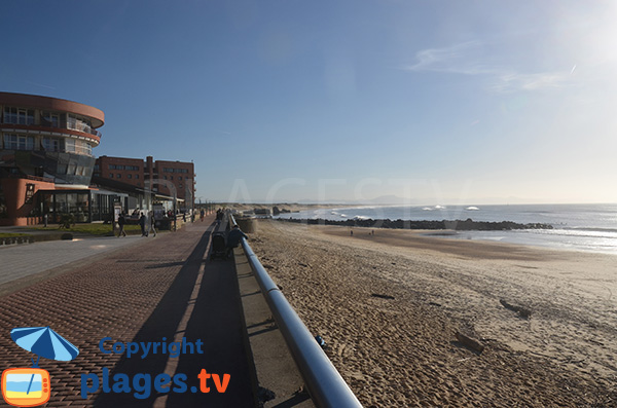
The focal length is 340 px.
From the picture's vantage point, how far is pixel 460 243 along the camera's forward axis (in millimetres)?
35000

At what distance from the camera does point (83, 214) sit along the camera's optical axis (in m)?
31.8

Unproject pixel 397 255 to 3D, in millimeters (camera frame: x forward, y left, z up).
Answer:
(21156, -5501, -3180)

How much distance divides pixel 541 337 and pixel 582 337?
1.19m

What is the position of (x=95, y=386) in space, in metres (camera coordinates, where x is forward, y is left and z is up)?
(3.41, 2.13, -1.82)

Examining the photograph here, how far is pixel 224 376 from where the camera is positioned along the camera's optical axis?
3.49 meters

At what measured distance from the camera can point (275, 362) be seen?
10.7 feet

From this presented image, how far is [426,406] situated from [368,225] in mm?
62720

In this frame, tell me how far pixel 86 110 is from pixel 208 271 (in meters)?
41.2

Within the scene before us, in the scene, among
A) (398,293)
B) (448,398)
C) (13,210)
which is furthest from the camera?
(13,210)

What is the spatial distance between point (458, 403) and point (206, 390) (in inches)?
111

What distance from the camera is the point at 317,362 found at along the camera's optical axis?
232cm

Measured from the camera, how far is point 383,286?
10328 mm

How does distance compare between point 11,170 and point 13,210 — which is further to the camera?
point 11,170

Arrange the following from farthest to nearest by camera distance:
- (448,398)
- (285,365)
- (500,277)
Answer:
(500,277)
(448,398)
(285,365)

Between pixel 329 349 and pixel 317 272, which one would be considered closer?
pixel 329 349

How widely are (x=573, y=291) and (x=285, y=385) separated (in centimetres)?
1445

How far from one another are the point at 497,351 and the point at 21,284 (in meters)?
10.2

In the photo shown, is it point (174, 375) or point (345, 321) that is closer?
point (174, 375)

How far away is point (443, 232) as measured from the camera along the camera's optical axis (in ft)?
166

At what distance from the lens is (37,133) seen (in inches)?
1423

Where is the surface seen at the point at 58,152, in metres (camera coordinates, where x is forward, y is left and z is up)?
(36.66, 26.83, 5.51)

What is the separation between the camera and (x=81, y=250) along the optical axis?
47.1 ft
